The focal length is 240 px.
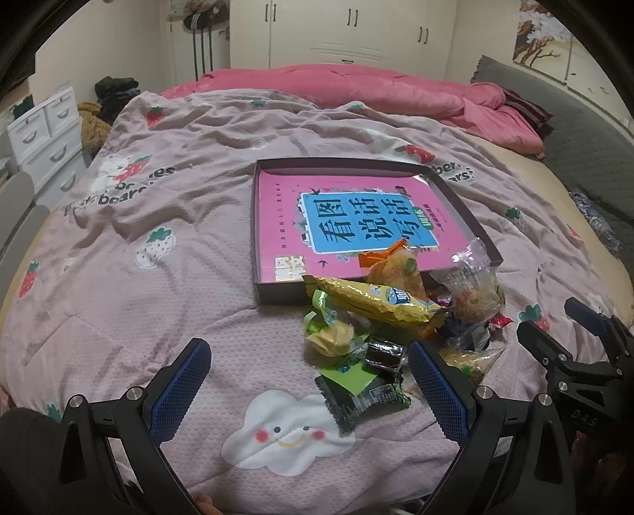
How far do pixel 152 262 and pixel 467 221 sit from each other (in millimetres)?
425

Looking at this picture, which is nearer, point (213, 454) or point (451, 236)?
point (213, 454)

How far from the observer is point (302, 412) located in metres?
0.165

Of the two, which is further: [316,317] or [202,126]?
[202,126]

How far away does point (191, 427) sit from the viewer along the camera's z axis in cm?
14.5

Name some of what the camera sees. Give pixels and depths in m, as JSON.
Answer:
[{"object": "shallow dark box", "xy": [277, 295], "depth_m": 0.212}, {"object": "pink strawberry-print bedspread", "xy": [159, 297], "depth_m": 0.207}, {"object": "dark green packet", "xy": [363, 396], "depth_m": 0.162}, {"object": "pink book", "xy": [349, 222], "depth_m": 0.300}, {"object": "long yellow packet", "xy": [377, 301], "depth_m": 0.176}]

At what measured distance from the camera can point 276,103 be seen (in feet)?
1.664

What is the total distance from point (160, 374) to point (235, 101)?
634 mm

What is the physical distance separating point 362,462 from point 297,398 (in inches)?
2.99

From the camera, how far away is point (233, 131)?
0.412 m

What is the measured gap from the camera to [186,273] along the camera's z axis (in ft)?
0.743

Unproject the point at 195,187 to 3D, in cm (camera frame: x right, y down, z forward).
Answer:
(-16.6, -12.0, 30.6)

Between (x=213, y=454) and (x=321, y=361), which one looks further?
(x=321, y=361)

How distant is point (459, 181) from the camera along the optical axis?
388mm

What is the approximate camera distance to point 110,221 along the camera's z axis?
0.829 feet

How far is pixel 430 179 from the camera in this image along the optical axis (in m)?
0.377

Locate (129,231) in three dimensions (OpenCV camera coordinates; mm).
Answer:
(-247, -54, 261)

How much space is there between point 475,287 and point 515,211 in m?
0.336
